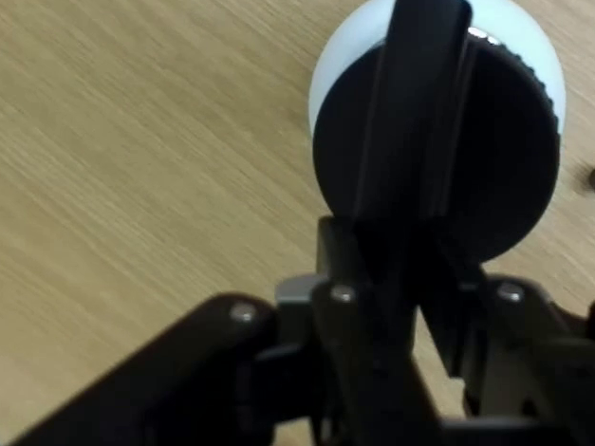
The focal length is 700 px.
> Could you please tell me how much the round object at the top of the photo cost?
I can't tell what it cost from the photo.
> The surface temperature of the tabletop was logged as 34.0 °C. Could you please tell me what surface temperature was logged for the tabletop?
The tabletop's surface temperature was logged as 34.0 °C.
> How far into the scene is pixel (8, 266), counting from the camera in cm? No need to be exact. Leave out the unit.
52
> Tell me which of the point @ (502, 147) and pixel (162, 129) is more distant from the lens.
pixel (162, 129)
> the depth at pixel (202, 139) in cm? No need to be exact. Leave out the unit.
47
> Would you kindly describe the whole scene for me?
The view looks down on a light brown surface, with dark gripper parts reaching in from the bottom. Near the top, a black, round shape with a pale rim sits behind or beneath the gripper. A small dark object is partly visible at the right edge.
> Depth check: which is nearer the camera, pixel (329, 250) or pixel (98, 259)?
pixel (329, 250)
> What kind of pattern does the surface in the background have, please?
A streaky wood grain
